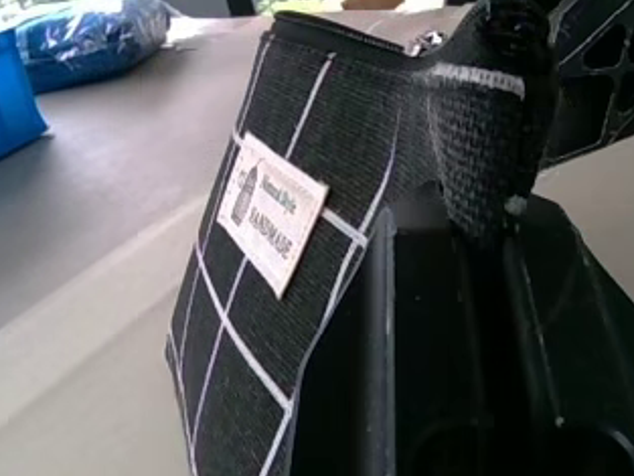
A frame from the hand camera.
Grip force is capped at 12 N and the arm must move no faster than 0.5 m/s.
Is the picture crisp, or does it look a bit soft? It looks a bit soft, with fine details blurred.
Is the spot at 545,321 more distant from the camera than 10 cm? no
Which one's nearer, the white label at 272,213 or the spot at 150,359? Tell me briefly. The white label at 272,213 is in front.
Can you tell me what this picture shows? A black fabric item with a white grid pattern and a sewn-on patch is seen up close beside a black gripper, with a blue plastic-looking package on the pale surface behind.
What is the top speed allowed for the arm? 0.5 m/s
